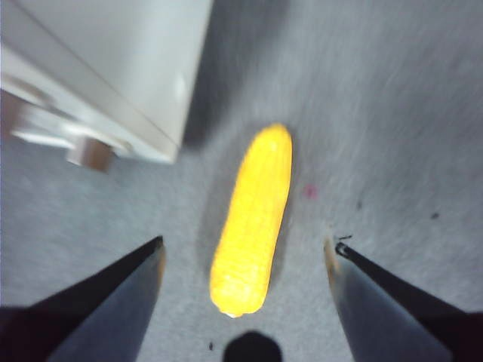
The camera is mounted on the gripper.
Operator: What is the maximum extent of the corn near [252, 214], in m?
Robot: 0.136 metres
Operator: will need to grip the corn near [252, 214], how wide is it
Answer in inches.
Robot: 1.5 inches
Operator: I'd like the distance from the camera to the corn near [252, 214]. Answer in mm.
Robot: 226 millimetres
